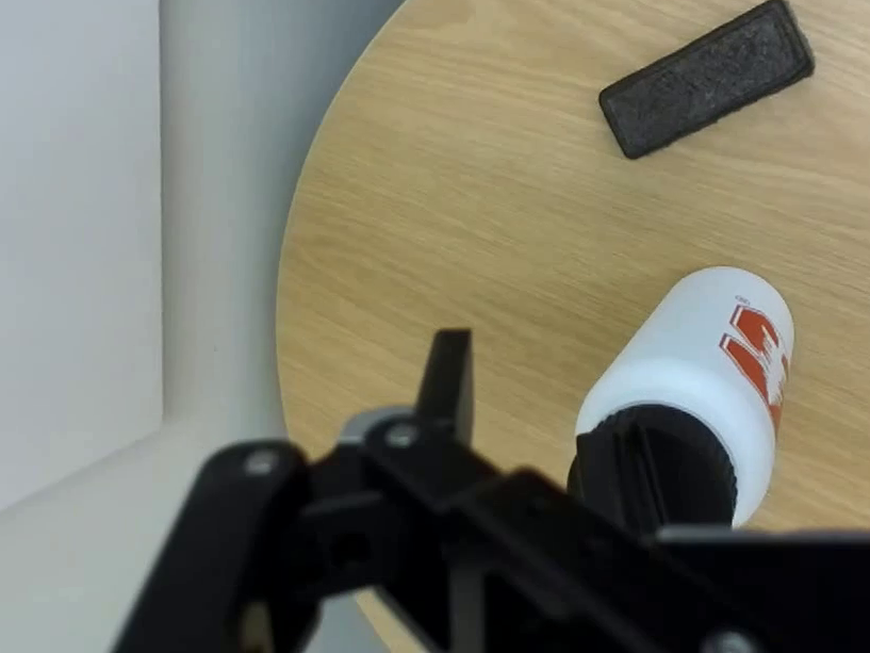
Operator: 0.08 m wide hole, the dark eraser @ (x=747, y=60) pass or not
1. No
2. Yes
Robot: 2.
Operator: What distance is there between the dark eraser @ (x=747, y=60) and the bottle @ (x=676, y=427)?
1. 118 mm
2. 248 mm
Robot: 2.
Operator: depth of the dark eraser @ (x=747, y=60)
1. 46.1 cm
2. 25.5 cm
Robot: 1.
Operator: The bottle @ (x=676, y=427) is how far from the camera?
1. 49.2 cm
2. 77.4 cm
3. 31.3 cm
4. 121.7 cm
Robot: 3.
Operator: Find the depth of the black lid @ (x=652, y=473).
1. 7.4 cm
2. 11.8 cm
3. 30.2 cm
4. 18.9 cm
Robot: 3.
